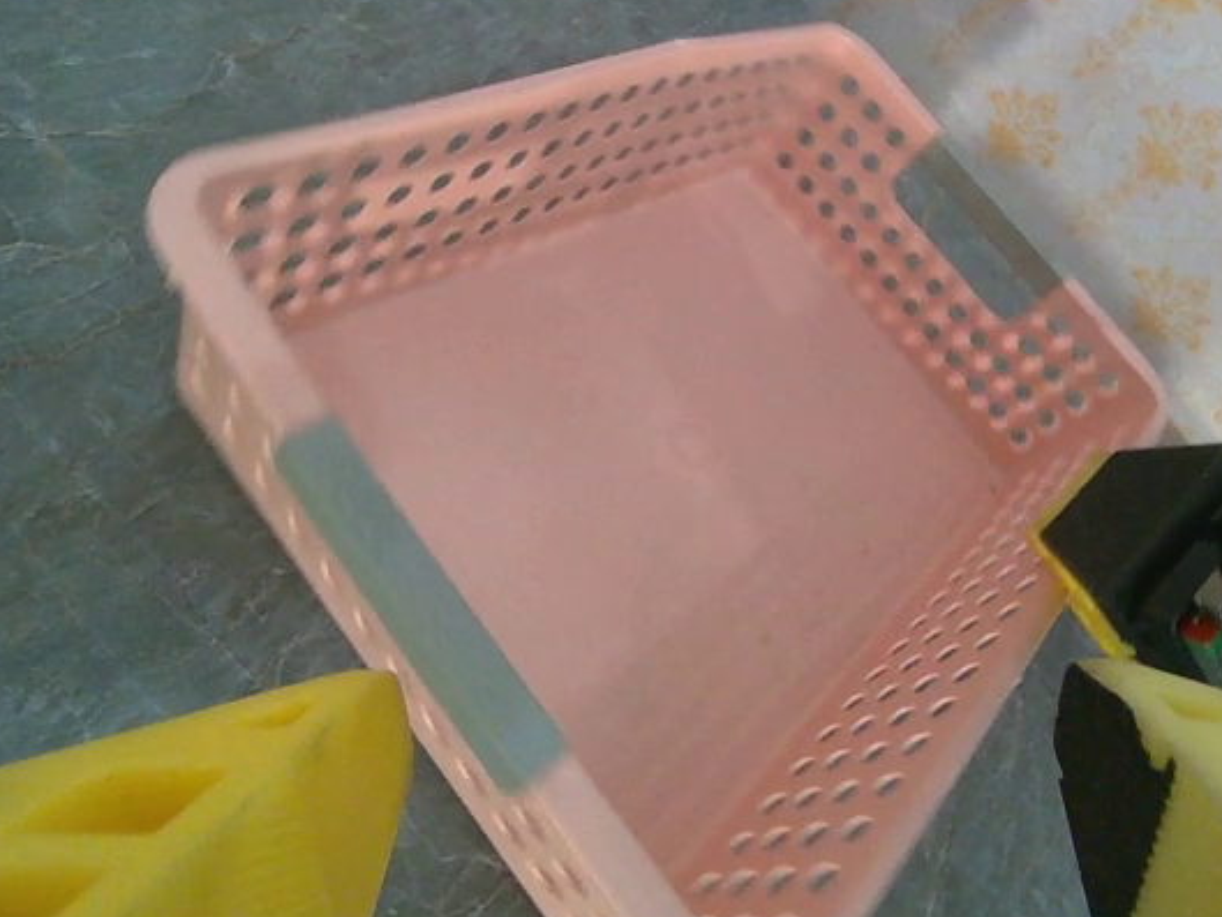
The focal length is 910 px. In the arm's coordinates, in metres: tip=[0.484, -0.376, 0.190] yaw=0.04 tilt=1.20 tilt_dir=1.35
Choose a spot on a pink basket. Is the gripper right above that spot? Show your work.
Pink basket: at (453, 165)
Going straight down, the gripper lands at: (332, 910)
Gap right in the picture ≈ -0.027 m (measured in the arm's xy plane; from this camera angle, the point appears right of the landing spot)
Gap up in the picture ≈ 0.182 m
Picture right, in the arm's axes = (cos(yaw), sin(yaw)) = (cos(0.04), sin(0.04)) = (0.999, 0.040)
Picture up, in the arm's axes = (-sin(yaw), cos(yaw)) = (-0.040, 0.999)
Move = gap right × picture right + gap up × picture up = -0.027 × (0.999, 0.040) + 0.182 × (-0.040, 0.999) = (-0.034, 0.181) m
Goal = tip + move = (0.484, -0.376) + (-0.034, 0.181) = (0.450, -0.195) m
Length of the move = √((-0.034)² + 0.181²) = 0.184 m
Lined up (within 0.02 m)? 0.184 ≥ 0.02, so no
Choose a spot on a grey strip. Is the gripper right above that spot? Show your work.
Grey strip: at (419, 604)
Going straight down, the gripper lands at: (332, 910)
Gap right in the picture ≈ -0.014 m (measured in the arm's xy plane; from this camera angle, the point appears right of the landing spot)
Gap up in the picture ≈ 0.041 m
Picture right, in the arm's axes = (cos(yaw), sin(yaw)) = (cos(0.04), sin(0.04)) = (0.999, 0.040)
Picture up, in the arm's axes = (-sin(yaw), cos(yaw)) = (-0.040, 0.999)
Move = gap right × picture right + gap up × picture up = -0.014 × (0.999, 0.040) + 0.041 × (-0.040, 0.999) = (-0.016, 0.040) m
Goal = tip + move = (0.484, -0.376) + (-0.016, 0.040) = (0.468, -0.336) m
Length of the move = √((-0.016)² + 0.040²) = 0.043 m
Lined up (within 0.02 m)? 0.043 ≥ 0.02, so no
